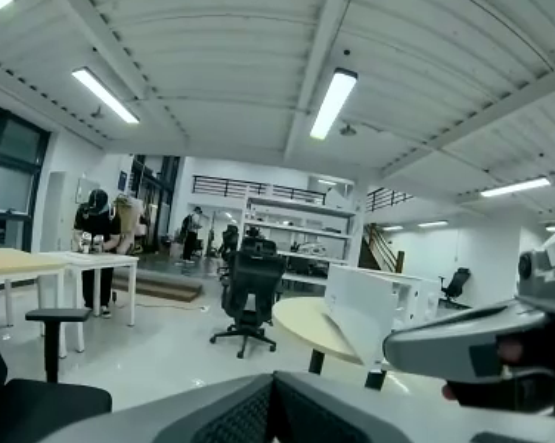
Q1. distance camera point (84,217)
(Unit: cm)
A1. It's roughly 186.5 centimeters from the lens.

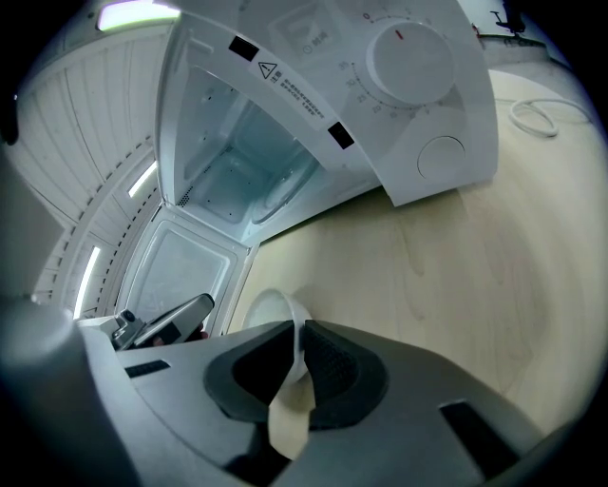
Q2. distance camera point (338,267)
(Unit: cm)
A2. It's roughly 16.0 centimeters from the lens.

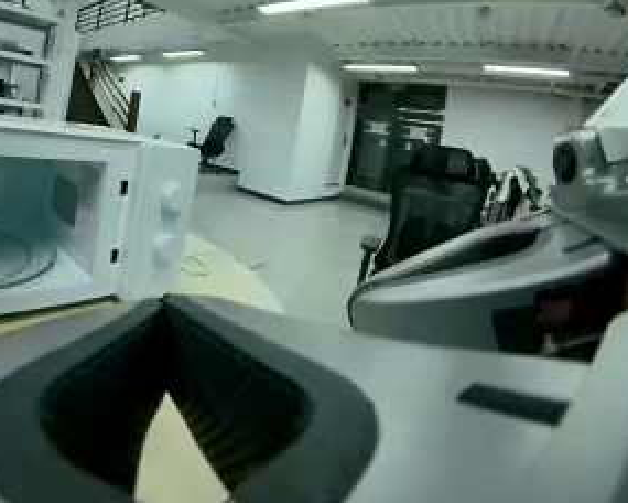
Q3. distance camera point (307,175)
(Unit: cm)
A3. It's roughly 597.8 centimeters from the lens.

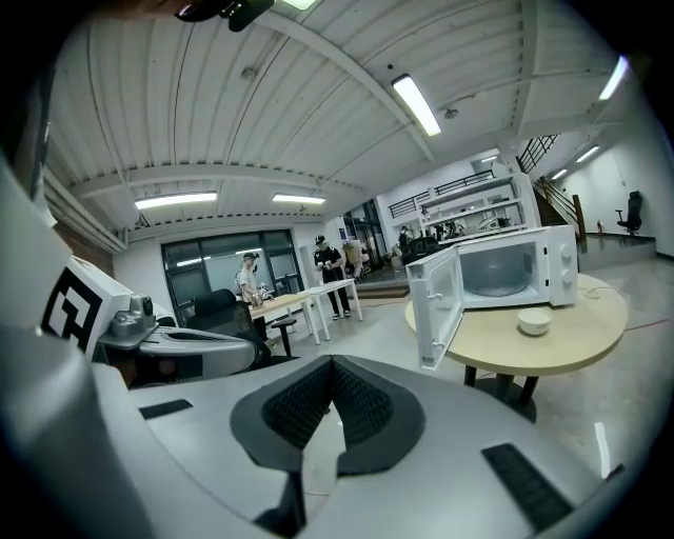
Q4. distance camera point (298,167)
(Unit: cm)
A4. It's roughly 250.4 centimeters from the lens.

